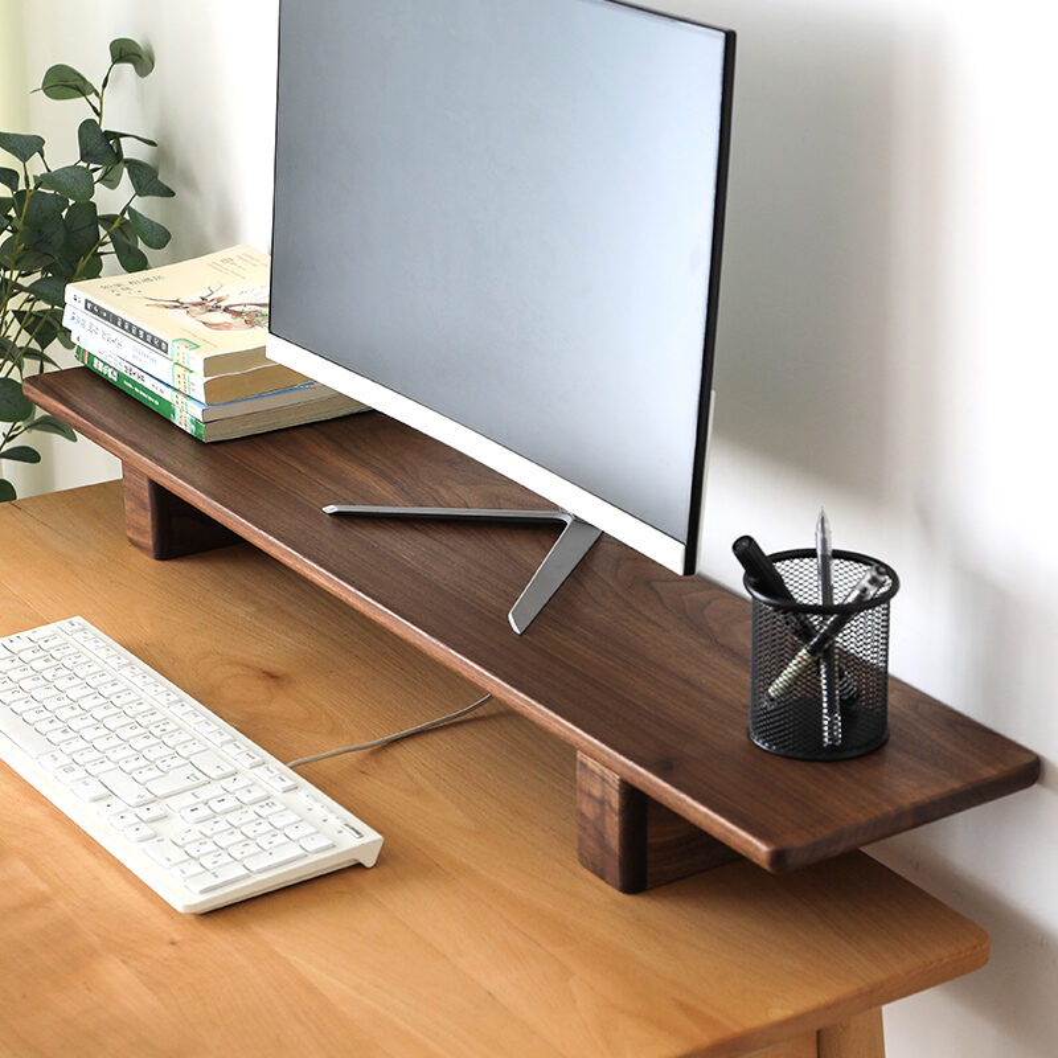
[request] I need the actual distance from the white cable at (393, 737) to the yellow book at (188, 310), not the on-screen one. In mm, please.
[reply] ~466 mm
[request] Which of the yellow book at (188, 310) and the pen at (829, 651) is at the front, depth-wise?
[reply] The pen
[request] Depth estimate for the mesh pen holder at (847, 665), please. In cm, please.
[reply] ~143.0 cm
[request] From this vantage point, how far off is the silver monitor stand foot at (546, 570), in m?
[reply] ~1.600 m
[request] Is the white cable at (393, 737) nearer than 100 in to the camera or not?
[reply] Yes
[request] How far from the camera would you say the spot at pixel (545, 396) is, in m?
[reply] ~1.543 m
